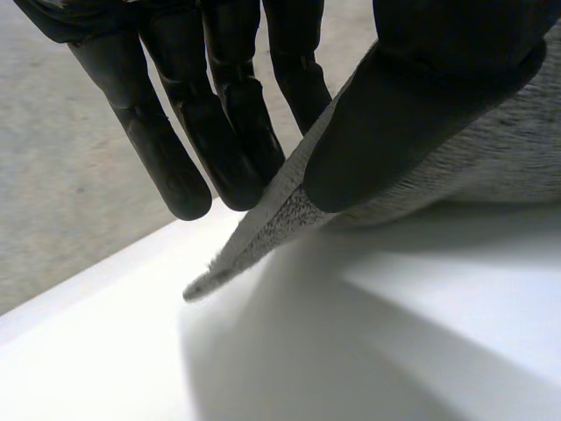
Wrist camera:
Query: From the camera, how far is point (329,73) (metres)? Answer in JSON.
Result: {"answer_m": 0.598}
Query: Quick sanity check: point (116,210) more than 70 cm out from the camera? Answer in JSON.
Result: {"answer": false}
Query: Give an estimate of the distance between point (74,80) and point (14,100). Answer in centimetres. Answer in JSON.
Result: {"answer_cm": 7.4}
